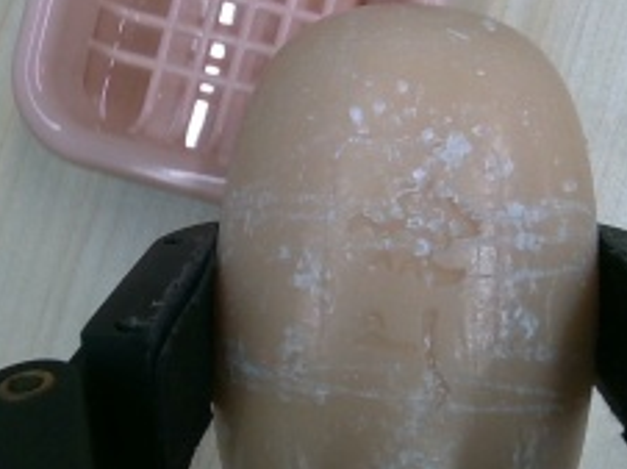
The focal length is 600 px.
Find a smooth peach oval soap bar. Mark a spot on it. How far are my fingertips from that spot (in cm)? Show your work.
Where the fingertips would meet: at (398, 267), depth ≈ 11.4 cm
Smooth peach oval soap bar: at (406, 270), depth ≈ 7.5 cm
Ahead = object depth − fingertip depth = 7.5 − 11.4 = -3.9 cm
Right of the fingertips ≈ -0.2 cm
Down from the fingertips ≈ -0.2 cm
Total distance = √(ahead² + right² + down²) = √((-3.9)² + (-0.2)² + (-0.2)²) = 3.9 cm
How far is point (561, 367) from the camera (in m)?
0.080
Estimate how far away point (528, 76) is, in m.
0.083
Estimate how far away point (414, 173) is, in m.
0.076
